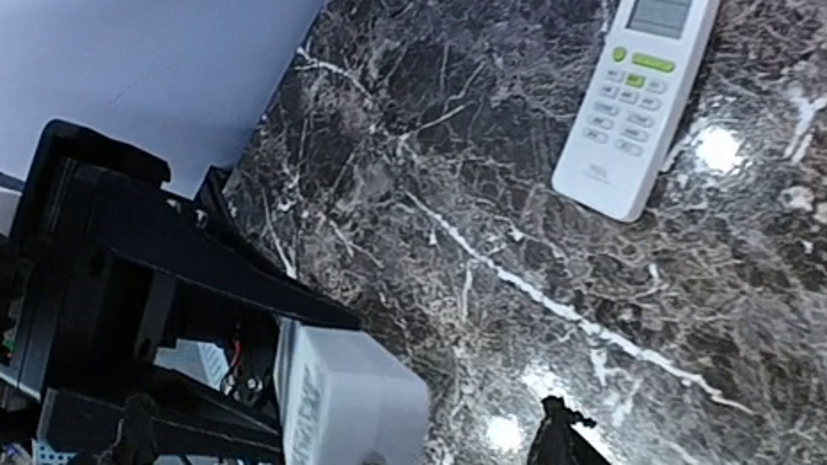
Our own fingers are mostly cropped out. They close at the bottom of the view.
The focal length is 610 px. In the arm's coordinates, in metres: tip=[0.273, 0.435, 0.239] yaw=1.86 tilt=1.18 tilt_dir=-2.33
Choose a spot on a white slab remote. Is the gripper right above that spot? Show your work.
White slab remote: pixel (613, 155)
Going straight down, the gripper lands at: (342, 451)
Gap right in the image ≈ -0.034 m (measured in the arm's xy plane; from this camera angle, the point appears right of the landing spot)
Gap up in the image ≈ 0.135 m
Image right, in the arm's axes = (cos(yaw), sin(yaw)) = (cos(1.86), sin(1.86)) = (-0.285, 0.958)
Image up, in the arm's axes = (-sin(yaw), cos(yaw)) = (-0.958, -0.285)
Move = gap right × image right + gap up × image up = -0.034 × (-0.285, 0.958) + 0.135 × (-0.958, -0.285) = (-0.120, -0.071) m
New position = tip + move = (0.273, 0.435) + (-0.120, -0.071) = (0.153, 0.364) m
Length of the move = √((-0.120)² + (-0.071)²) = 0.139 m
Lined up (within 0.02 m)? 0.139 ≥ 0.02, so no
